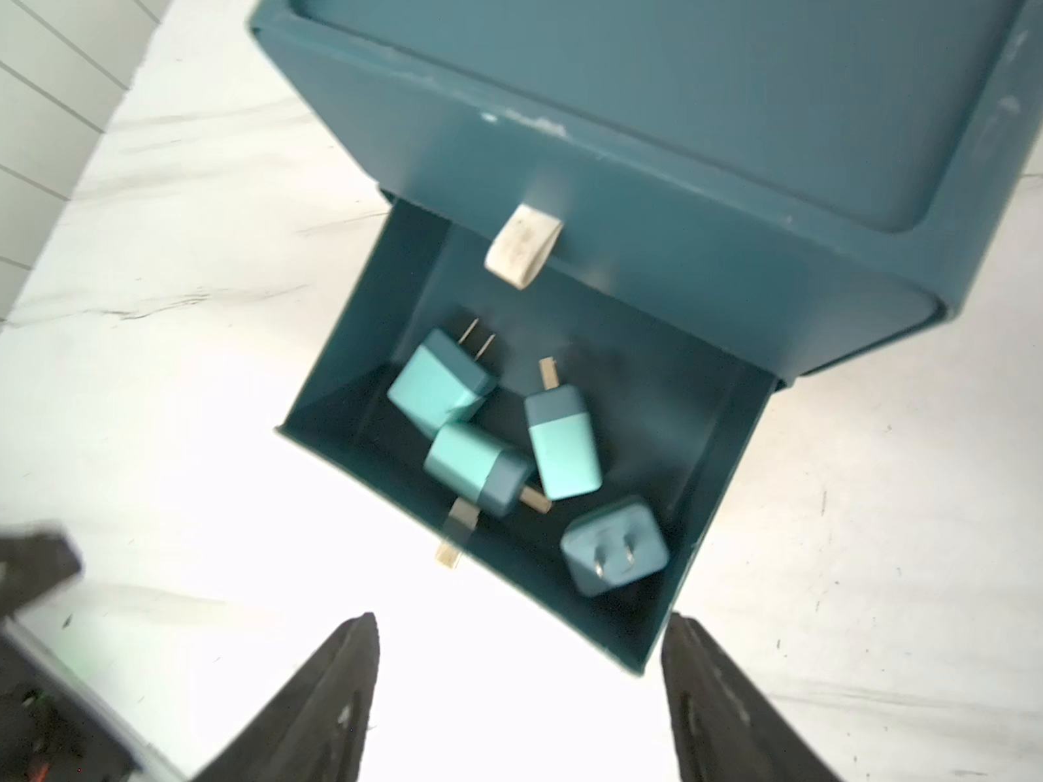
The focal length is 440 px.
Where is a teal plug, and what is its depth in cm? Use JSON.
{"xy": [560, 428], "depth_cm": 22.6}
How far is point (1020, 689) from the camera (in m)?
0.24
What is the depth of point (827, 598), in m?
0.27
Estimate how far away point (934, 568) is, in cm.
26.0
